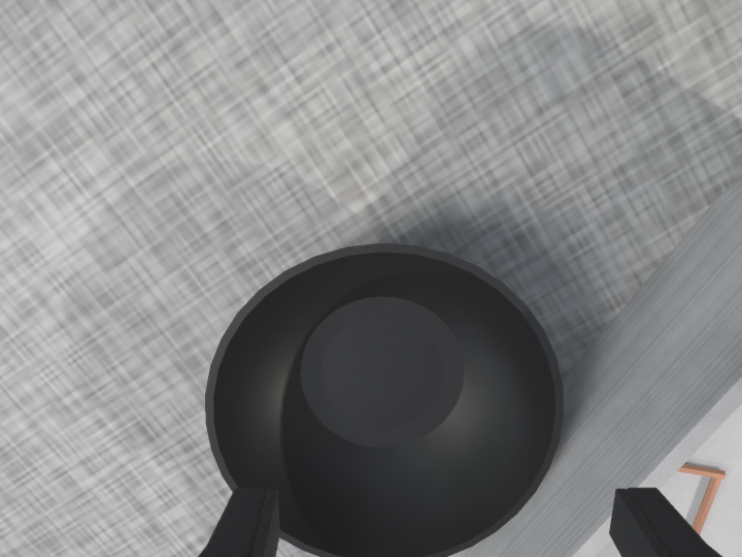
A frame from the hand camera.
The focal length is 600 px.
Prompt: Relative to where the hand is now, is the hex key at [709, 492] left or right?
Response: The answer is right.

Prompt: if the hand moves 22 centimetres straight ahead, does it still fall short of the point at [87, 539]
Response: no

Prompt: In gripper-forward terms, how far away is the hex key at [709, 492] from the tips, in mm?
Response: Roughly 109 millimetres.

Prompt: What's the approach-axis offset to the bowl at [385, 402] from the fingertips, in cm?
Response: Still 11.3 centimetres.

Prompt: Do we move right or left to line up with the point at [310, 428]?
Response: Left, no doubt.

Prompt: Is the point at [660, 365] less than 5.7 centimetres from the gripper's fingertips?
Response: no

